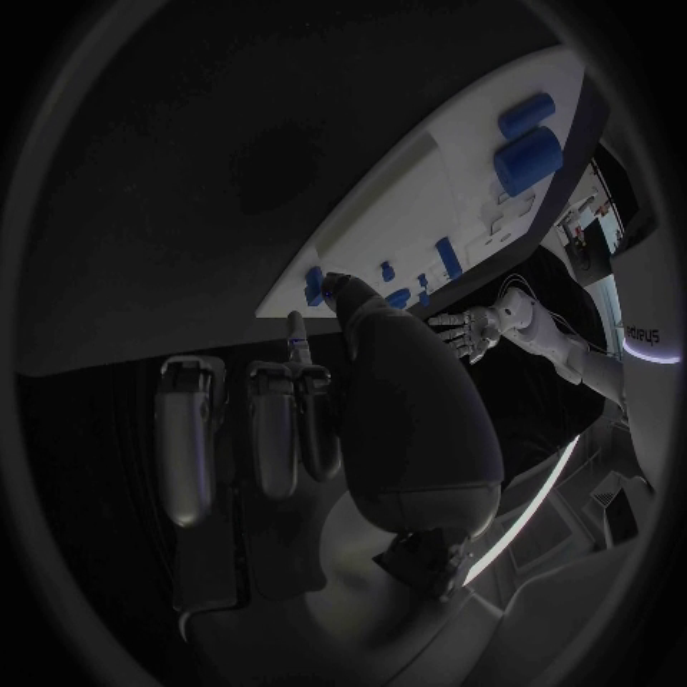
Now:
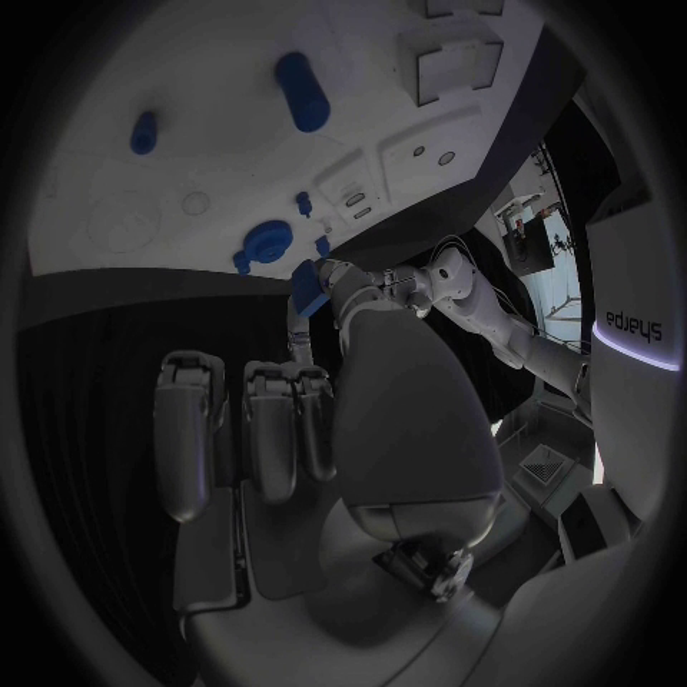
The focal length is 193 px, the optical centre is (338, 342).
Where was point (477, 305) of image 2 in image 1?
[537, 331]
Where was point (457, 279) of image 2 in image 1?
[518, 314]
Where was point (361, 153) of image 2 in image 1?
[460, 252]
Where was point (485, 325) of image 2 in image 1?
[545, 347]
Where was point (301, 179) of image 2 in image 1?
[426, 269]
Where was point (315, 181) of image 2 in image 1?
[433, 268]
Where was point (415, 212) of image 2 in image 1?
[487, 264]
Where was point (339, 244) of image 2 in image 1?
[434, 294]
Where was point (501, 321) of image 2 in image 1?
[559, 342]
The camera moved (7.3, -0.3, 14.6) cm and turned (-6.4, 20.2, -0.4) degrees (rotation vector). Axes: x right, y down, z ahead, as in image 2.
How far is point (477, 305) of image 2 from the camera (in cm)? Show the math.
In image 1: (537, 331)
Lens distortion: too large to triangulate
Depth by eye ~ 37.6 cm
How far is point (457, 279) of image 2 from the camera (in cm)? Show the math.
In image 1: (518, 314)
Lens distortion: too large to triangulate
Depth by eye ~ 34.3 cm
